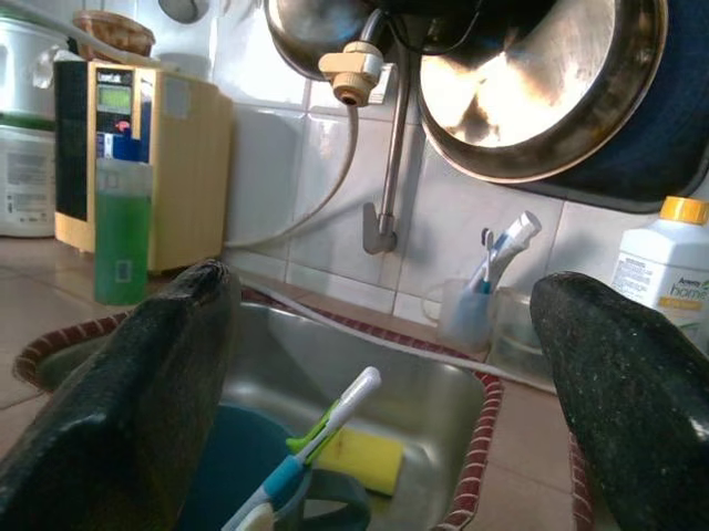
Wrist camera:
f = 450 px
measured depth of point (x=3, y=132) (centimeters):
69.1
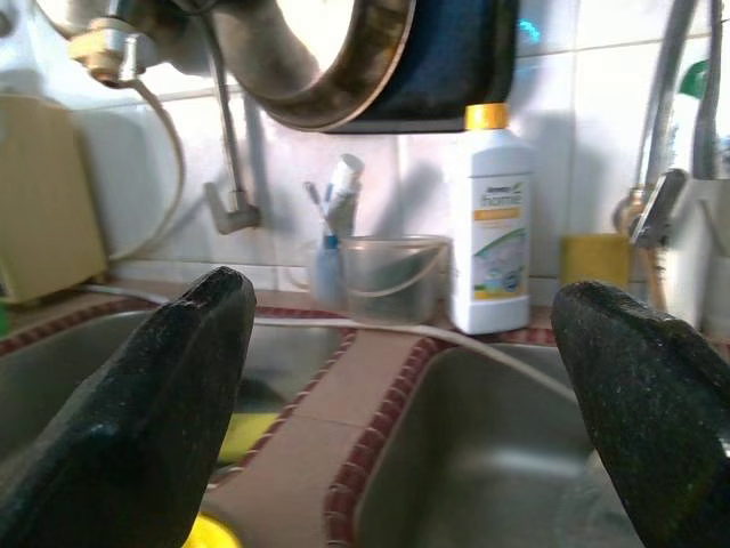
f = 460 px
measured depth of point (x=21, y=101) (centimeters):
60.6
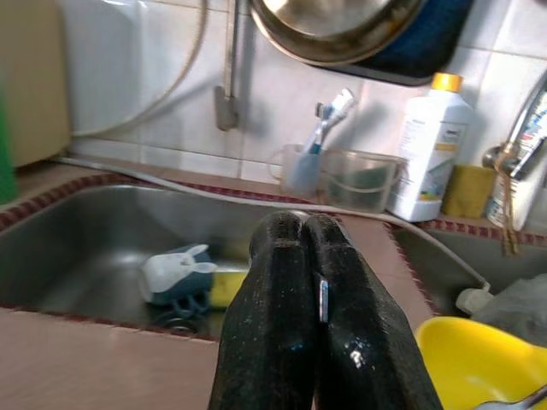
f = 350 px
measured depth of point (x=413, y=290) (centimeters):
36.3
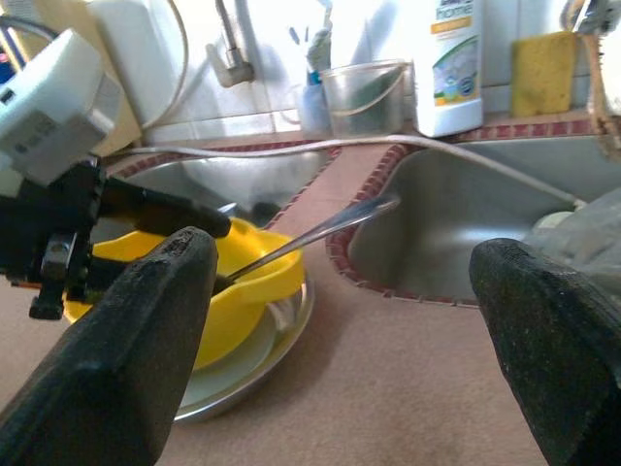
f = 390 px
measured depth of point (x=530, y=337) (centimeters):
7.6
